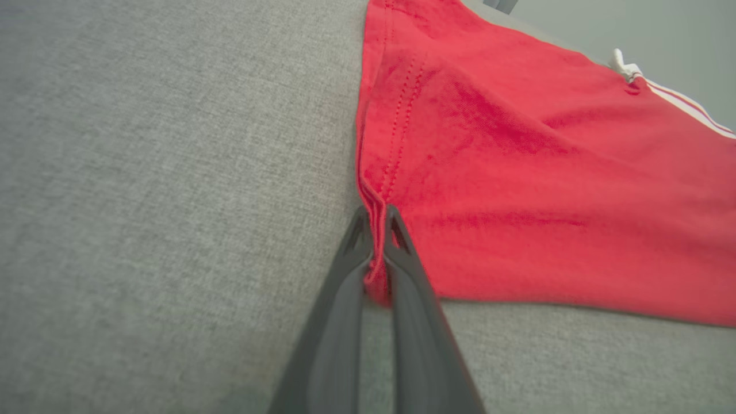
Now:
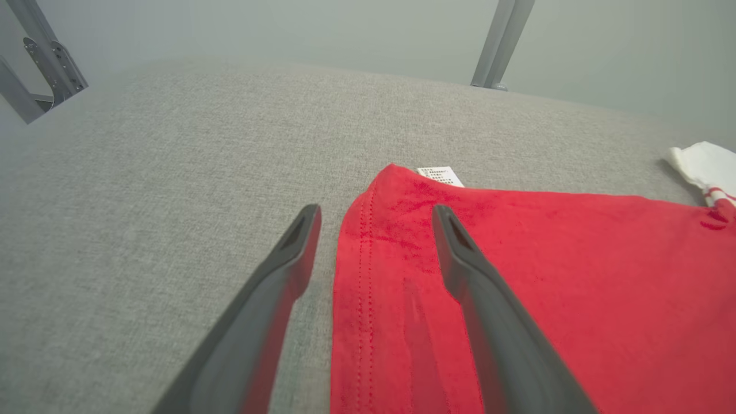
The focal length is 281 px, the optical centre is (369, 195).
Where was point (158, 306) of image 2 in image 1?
[147, 48]
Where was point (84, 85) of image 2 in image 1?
out of view
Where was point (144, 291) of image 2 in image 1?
[132, 35]
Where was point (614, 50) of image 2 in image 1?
[611, 21]
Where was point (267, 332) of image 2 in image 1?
on the gripper
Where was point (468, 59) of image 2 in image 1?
out of view
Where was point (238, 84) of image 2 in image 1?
out of view
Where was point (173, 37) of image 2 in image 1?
out of view
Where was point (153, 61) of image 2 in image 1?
out of view
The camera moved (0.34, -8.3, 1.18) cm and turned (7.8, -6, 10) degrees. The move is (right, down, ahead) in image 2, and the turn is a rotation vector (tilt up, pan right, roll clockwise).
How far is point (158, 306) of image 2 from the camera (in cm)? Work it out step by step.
In image 1: (147, 48)
Lens distortion: too large to triangulate
Depth by eye ~ 12.5 cm
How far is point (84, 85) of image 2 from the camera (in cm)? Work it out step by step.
In image 1: out of view, so can't triangulate
Depth by eye ~ 67.1 cm
